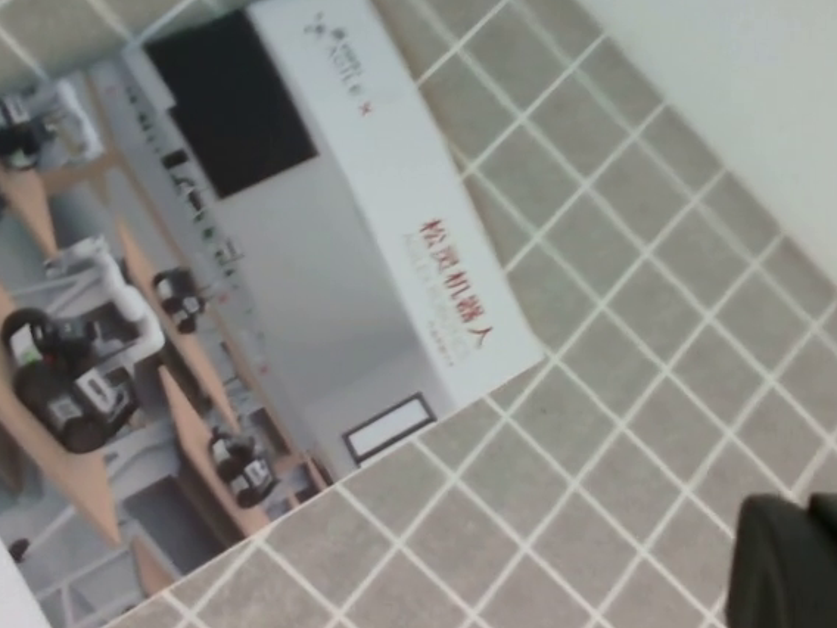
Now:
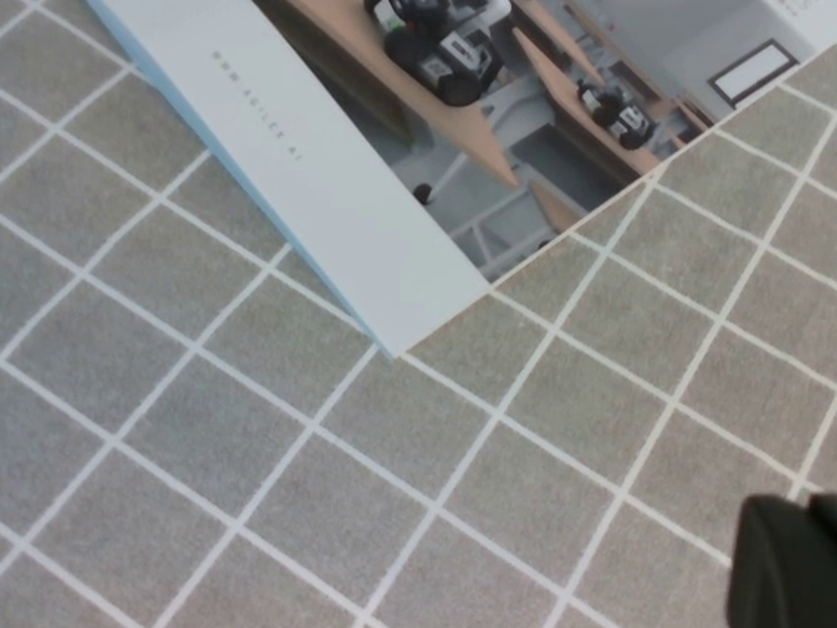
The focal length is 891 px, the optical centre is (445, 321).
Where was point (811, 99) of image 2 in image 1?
[436, 458]
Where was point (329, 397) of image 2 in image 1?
out of view
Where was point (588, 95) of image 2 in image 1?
[220, 444]
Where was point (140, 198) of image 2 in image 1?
out of view
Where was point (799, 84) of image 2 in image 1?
[430, 441]
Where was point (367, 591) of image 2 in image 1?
out of view
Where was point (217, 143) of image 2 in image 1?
out of view
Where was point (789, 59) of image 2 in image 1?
[428, 415]
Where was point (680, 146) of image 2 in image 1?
[294, 505]
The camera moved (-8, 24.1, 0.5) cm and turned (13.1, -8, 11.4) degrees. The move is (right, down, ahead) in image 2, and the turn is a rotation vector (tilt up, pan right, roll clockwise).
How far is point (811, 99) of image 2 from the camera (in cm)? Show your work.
Same point in image 1: (436, 458)
Lens distortion: small
Corrected for the turn = (436, 458) rotated by (-13.1, 8, -11.4) degrees = (615, 666)
Parallax in y = 666 - 99 = 567 px
Pixels from centre = 666 - 321 = 345 px
Depth = (focal length * move down - pixels from centre * move ahead) / parallax = (891 * 24.1 - 345 * 0.5) / 567 = (21473.1 - 172.5) / 567 = 21300.6 / 567 = 37.6 cm
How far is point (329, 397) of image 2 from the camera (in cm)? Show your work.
Same point in image 1: out of view, so can't triangulate
Depth by eye ≈ 29.8 cm
